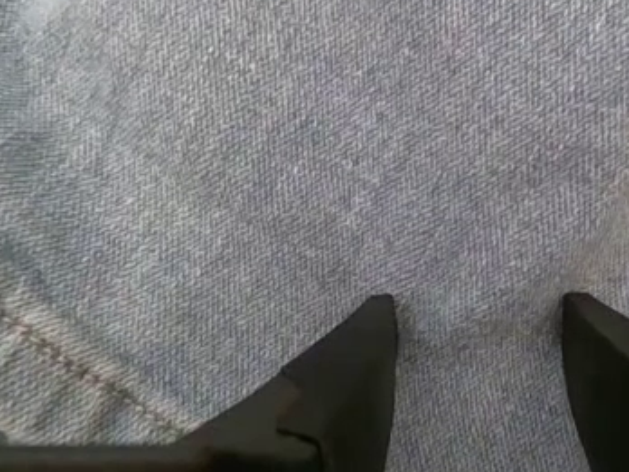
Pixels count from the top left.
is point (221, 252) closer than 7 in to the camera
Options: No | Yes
Yes
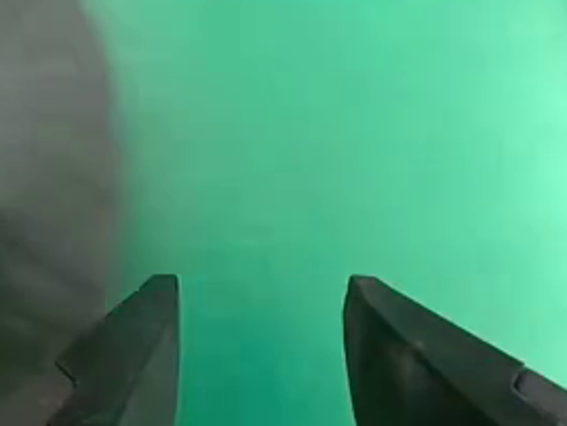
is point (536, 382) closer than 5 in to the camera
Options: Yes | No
Yes
